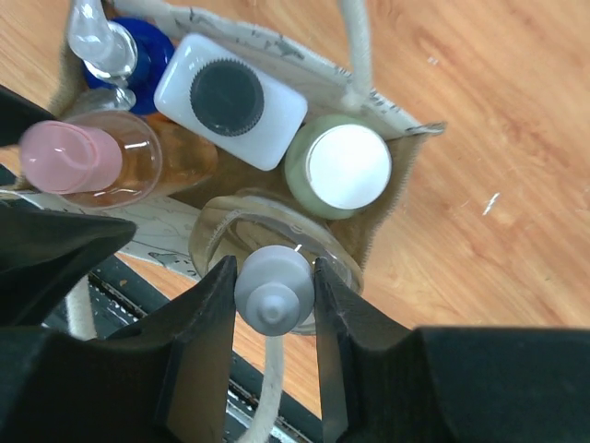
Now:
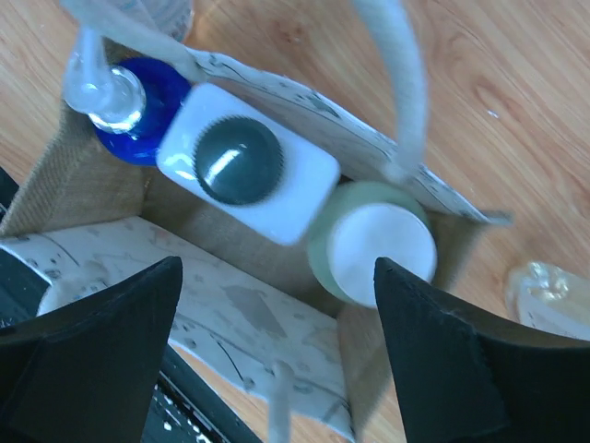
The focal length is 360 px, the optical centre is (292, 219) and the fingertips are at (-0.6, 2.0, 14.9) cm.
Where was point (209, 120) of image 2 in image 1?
[202, 62]
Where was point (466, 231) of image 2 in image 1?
[411, 144]
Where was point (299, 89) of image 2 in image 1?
[268, 35]
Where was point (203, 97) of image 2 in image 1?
[192, 44]
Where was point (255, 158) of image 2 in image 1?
[242, 94]
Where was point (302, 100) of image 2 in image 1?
[271, 47]
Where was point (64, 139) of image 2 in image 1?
[63, 94]
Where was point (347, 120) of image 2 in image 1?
[309, 59]
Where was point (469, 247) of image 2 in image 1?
[413, 154]
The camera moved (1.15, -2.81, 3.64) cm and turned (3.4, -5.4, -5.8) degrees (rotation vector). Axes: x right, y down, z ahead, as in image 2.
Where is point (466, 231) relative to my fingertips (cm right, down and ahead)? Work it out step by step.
Match in image 1: (411, 144)
Lens distortion: small
Without the rotation = (411, 144) rotated by (-3.4, 5.4, 5.8) degrees = (455, 178)
Shift in y = 178 - 231 = -53 px
Pixels from centre = 178 - 219 = -41 px
Depth = (focal length * move down - pixels from centre * move ahead) / shift = (360 * (-2.81) - (-41) * 3.64) / (-53) = (-1011.6 - (-149.24)) / (-53) = -862.36 / (-53) = 16.3 cm
Right of the camera = (x - centre x) * depth / focal length = (466 - 292) * 16.3 / 360 = 7.9 cm
Down from the camera = (y - centre y) * depth / focal length = (231 - 219) * 16.3 / 360 = 0.5 cm
Offset = (right, down, depth) - fingertips = (7.9, 0.5, 16.3) - (-0.6, 2.0, 14.9) = (8.5, -1.5, 1.4) cm
If I closed now, would that point be between the fingertips? no
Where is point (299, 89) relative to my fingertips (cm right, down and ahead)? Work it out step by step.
Match in image 1: (268, 35)
Lens distortion: small
Without the rotation = (268, 35) rotated by (-3.4, 5.4, 5.8) degrees = (319, 61)
Shift in y = 61 - 89 = -28 px
Pixels from centre = 61 - 219 = -158 px
Depth = (focal length * move down - pixels from centre * move ahead) / shift = (360 * (-2.81) - (-158) * 3.64) / (-28) = (-1011.6 - (-575.12)) / (-28) = -436.48 / (-28) = 15.6 cm
Right of the camera = (x - centre x) * depth / focal length = (299 - 292) * 15.6 / 360 = 0.3 cm
Down from the camera = (y - centre y) * depth / focal length = (89 - 219) * 15.6 / 360 = -5.6 cm
Offset = (right, down, depth) - fingertips = (0.3, -5.6, 15.6) - (-0.6, 2.0, 14.9) = (0.9, -7.6, 0.7) cm
If I closed now, would that point be between the fingertips? no
